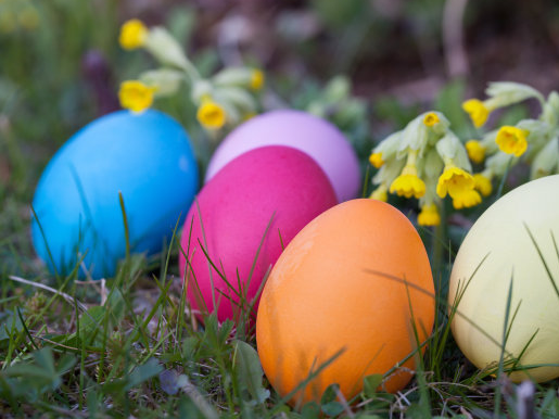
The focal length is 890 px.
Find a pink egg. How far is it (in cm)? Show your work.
Position in the image: (249, 224)
Edges: (190, 302), (303, 152)
Apparent size = √((303 - 190)² + (302 - 152)²) = 188 px
Physical size ≈ 5.3 cm
Distance from the camera = focal length · physical size / apparent size = 890 · 5.3 / 188 = 25.1 cm
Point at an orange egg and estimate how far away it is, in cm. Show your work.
Position in the image: (345, 303)
Edges: (289, 401), (402, 214)
Apparent size = √((402 - 289)² + (401 - 214)²) = 218 px
Physical size ≈ 5.4 cm
Distance from the camera = focal length · physical size / apparent size = 890 · 5.4 / 218 = 22.0 cm
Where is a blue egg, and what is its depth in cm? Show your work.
Position in the image: (100, 183)
Edges: (41, 257), (182, 129)
Apparent size = √((182 - 41)² + (257 - 129)²) = 190 px
Physical size ≈ 6.0 cm
Distance from the camera = focal length · physical size / apparent size = 890 · 6.0 / 190 = 28.1 cm
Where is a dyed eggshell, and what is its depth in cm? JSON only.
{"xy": [531, 280], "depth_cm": 22.3}
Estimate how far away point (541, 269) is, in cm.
22.3
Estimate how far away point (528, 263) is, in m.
0.224
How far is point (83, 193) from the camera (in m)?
0.273
